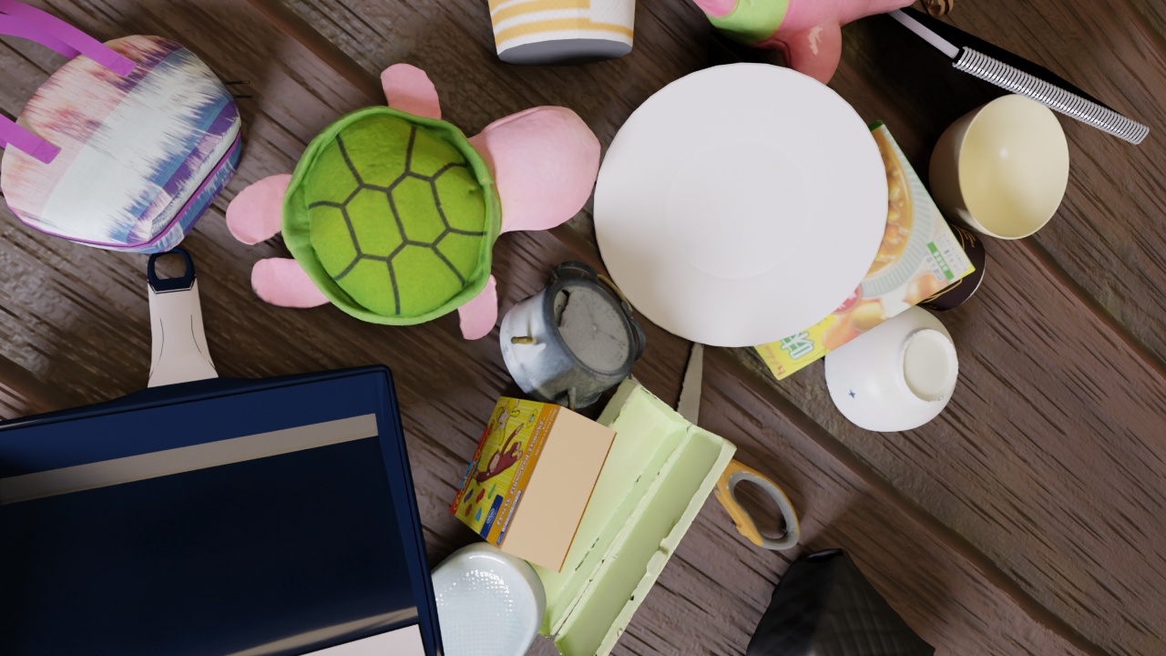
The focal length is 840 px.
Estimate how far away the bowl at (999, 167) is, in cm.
72.3
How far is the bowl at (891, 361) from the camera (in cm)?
69.6
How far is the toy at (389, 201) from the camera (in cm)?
54.3
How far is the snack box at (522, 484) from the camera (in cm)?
54.2
